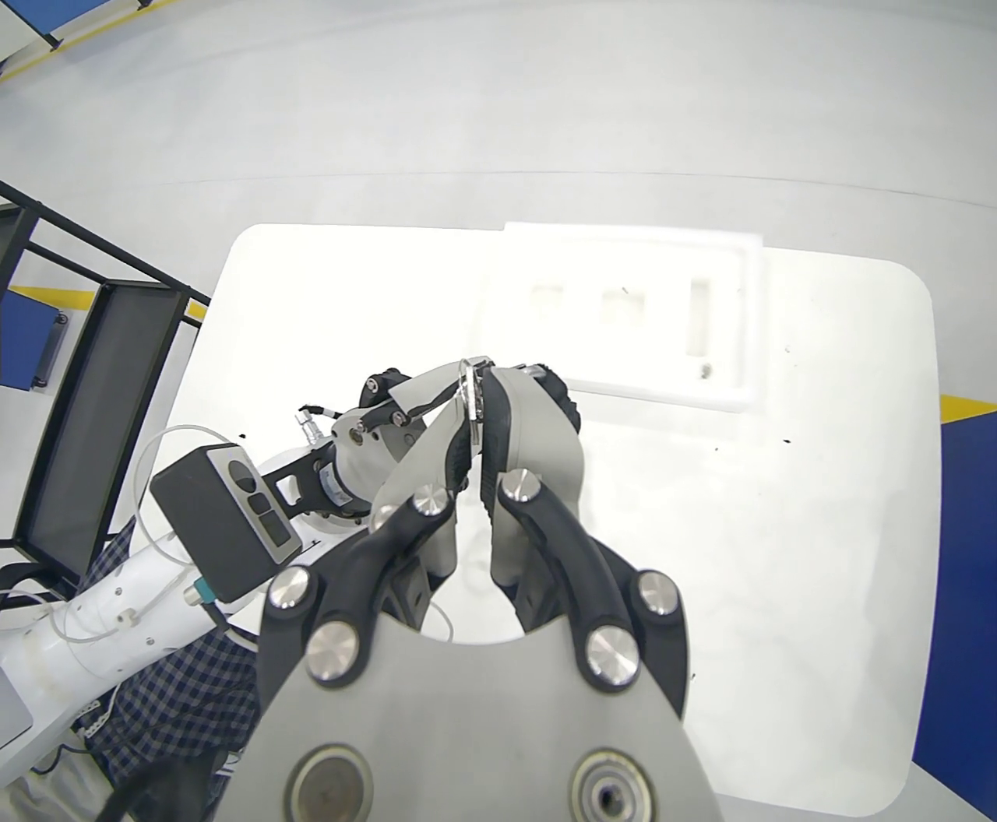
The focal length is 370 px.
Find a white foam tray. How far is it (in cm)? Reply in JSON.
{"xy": [623, 250], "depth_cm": 45.1}
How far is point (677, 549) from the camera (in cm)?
39.4
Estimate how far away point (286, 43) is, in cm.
188.5
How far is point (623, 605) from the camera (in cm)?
6.4
